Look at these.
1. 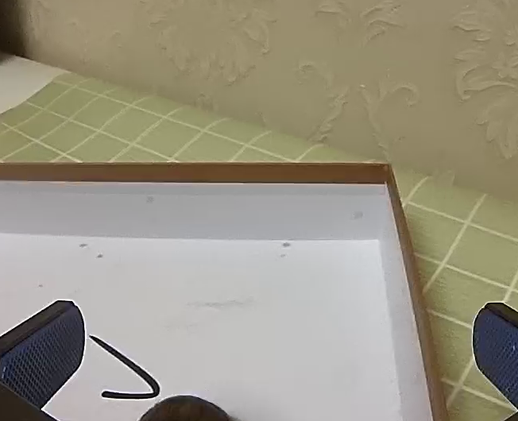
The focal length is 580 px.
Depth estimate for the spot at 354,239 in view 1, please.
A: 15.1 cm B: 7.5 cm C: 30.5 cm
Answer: C: 30.5 cm
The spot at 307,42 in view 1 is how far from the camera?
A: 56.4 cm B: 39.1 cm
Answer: B: 39.1 cm
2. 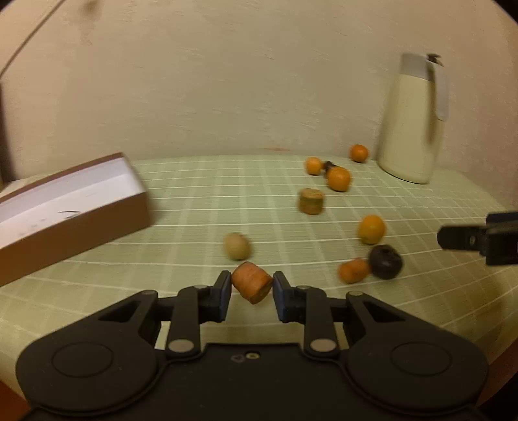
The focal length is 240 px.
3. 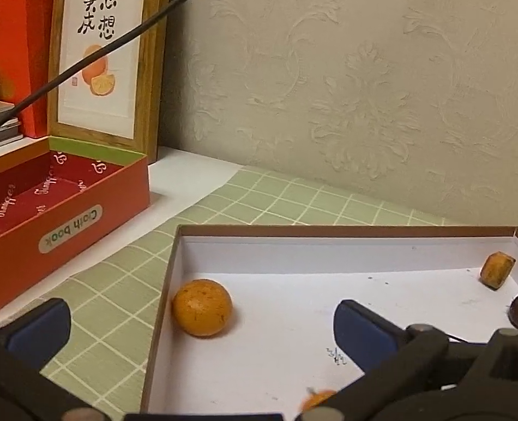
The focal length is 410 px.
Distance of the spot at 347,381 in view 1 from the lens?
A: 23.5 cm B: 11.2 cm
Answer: A: 23.5 cm
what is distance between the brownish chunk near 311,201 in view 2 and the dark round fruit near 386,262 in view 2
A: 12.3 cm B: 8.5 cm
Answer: A: 12.3 cm
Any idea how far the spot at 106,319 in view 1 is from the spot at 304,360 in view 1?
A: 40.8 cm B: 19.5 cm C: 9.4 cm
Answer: C: 9.4 cm
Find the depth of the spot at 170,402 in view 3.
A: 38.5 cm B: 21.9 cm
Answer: B: 21.9 cm
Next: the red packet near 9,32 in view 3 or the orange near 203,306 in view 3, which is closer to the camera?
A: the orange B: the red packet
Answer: A: the orange
